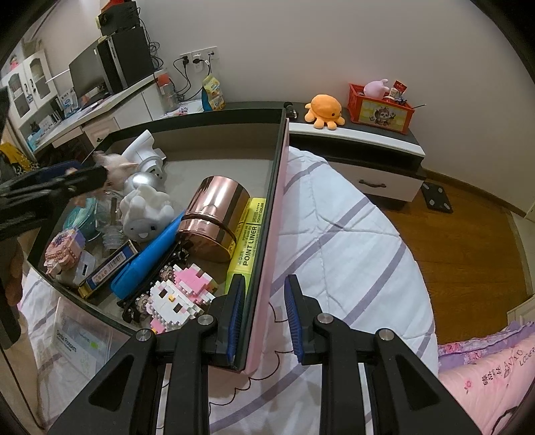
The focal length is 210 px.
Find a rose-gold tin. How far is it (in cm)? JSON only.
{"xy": [210, 224], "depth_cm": 13.4}
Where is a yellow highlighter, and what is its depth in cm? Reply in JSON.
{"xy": [242, 262], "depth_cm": 14.4}
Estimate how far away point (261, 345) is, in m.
0.122
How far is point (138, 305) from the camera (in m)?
0.129
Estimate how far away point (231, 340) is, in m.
0.070
